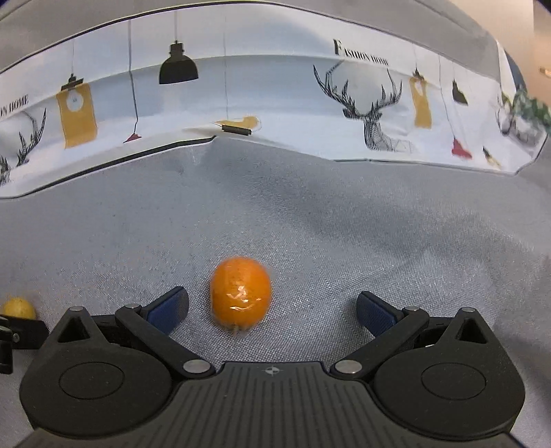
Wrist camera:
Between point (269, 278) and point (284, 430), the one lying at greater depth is point (269, 278).
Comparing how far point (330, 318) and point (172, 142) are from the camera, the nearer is point (330, 318).
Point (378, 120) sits 0.387 meters from the camera.
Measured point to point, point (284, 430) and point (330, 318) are 0.100 meters apart.
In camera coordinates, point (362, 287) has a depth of 0.149 meters.
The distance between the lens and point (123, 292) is 0.133 meters.
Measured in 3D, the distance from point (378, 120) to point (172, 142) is 0.334 meters.
